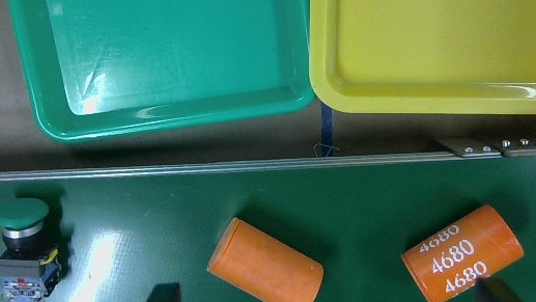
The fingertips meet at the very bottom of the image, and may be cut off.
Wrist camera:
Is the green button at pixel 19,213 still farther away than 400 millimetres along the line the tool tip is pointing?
No.
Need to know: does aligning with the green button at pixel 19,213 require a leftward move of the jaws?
Yes.
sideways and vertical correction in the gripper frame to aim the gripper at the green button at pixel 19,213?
Left by 225 millimetres, down by 41 millimetres.
